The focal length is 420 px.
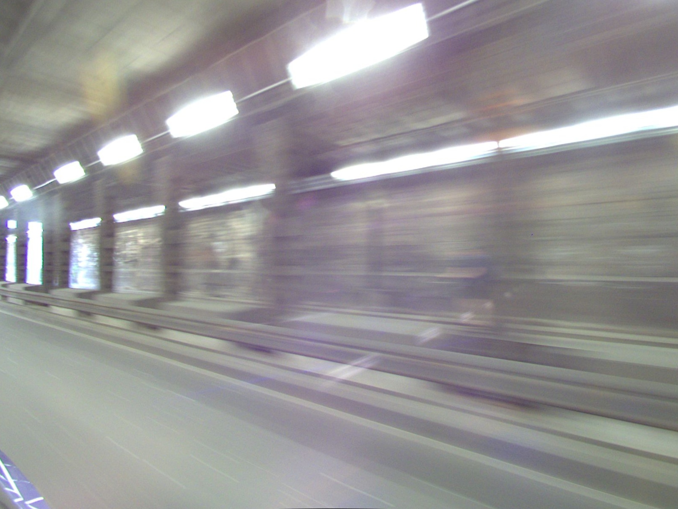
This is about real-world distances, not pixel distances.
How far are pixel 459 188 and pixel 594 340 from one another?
464cm

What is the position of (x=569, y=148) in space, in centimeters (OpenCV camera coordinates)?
(497, -222, 915)

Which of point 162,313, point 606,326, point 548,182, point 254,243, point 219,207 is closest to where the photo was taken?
point 162,313

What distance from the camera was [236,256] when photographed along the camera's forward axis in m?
17.4

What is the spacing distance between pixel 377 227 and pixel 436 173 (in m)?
2.46

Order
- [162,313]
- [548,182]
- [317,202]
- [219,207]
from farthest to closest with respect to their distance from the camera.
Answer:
1. [219,207]
2. [317,202]
3. [548,182]
4. [162,313]

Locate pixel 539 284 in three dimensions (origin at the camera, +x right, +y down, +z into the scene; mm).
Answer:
(4549, 660, 9649)

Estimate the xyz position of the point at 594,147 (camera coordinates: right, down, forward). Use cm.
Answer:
(536, -217, 890)

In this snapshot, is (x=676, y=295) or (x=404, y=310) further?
(x=404, y=310)

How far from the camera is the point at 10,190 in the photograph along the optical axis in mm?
16418

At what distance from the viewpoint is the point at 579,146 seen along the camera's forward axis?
29.7ft

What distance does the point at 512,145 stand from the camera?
403cm

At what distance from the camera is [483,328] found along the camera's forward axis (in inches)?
373

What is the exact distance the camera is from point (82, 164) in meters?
11.6

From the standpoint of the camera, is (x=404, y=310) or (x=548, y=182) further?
(x=404, y=310)

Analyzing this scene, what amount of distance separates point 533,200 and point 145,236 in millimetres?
19898

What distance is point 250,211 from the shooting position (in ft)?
55.3

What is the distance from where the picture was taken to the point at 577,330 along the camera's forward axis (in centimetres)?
913

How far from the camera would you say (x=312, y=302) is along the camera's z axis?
14383mm

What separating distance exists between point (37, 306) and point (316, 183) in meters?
10.1

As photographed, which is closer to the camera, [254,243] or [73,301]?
[73,301]

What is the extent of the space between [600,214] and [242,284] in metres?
12.5

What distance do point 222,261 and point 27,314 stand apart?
282 inches
